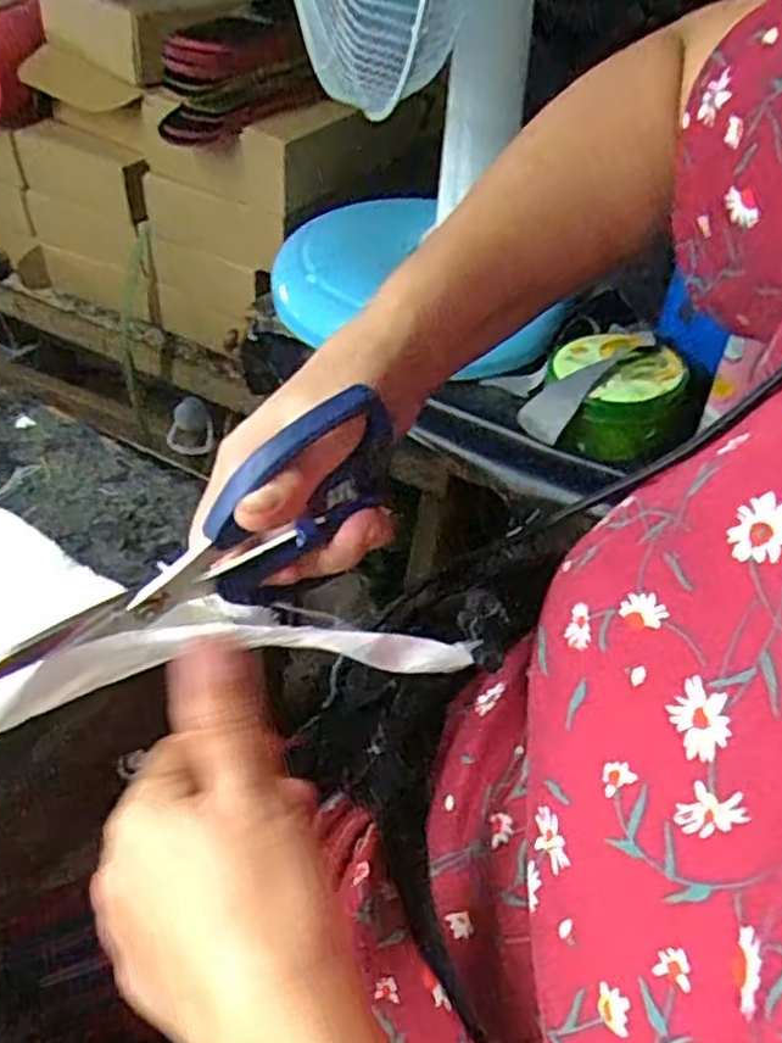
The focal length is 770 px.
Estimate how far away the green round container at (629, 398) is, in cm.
61.5
